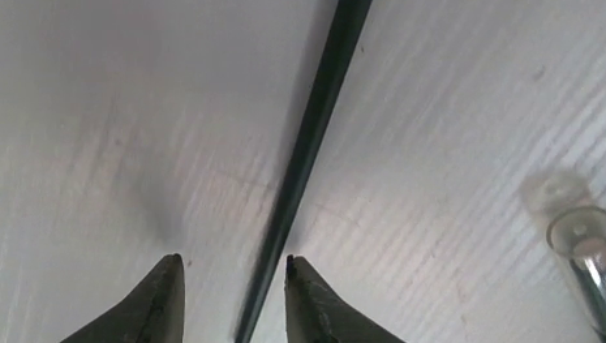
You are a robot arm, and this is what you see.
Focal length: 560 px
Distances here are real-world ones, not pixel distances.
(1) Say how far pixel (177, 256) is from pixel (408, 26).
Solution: I get 0.076 m.
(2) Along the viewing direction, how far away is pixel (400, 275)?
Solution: I'd estimate 0.162 m.
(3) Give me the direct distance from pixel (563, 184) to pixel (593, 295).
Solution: My estimate is 0.032 m.
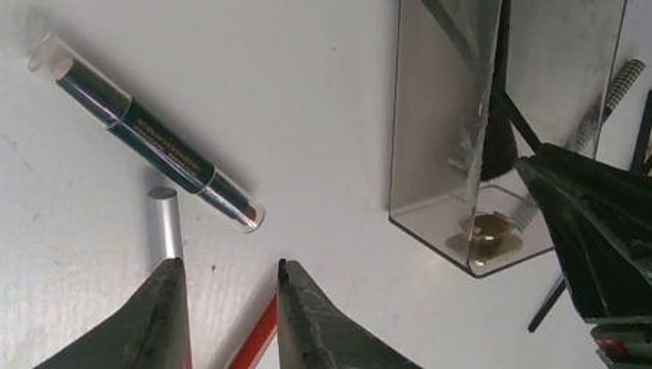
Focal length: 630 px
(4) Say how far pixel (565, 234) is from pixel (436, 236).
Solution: I get 0.057 m.
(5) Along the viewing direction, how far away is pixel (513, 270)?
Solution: I'd estimate 0.433 m.
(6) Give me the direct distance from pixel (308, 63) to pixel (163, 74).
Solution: My estimate is 0.070 m.
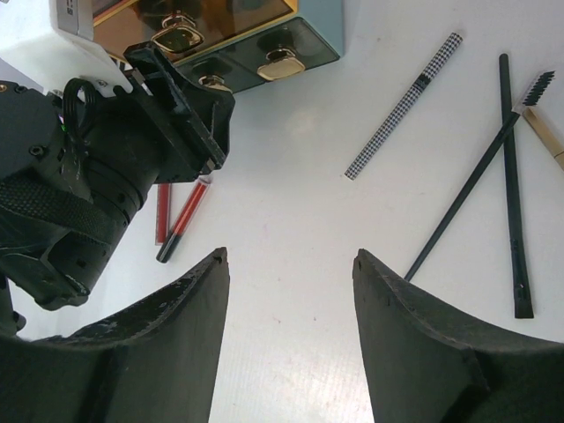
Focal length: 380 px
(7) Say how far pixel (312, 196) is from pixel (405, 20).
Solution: I get 0.159 m.
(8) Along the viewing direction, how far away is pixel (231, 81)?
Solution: I'd estimate 0.337 m.
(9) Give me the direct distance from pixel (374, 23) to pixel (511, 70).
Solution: My estimate is 0.117 m.
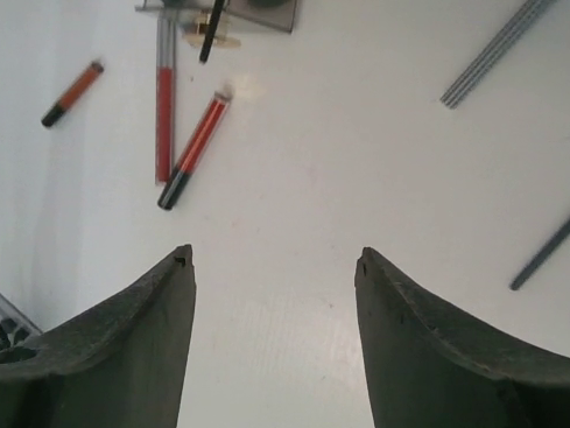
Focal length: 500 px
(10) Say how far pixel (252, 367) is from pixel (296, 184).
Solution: I get 0.136 m.
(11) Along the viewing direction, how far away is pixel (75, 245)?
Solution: I'd estimate 0.501 m.
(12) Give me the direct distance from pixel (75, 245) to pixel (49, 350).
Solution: My estimate is 0.459 m.
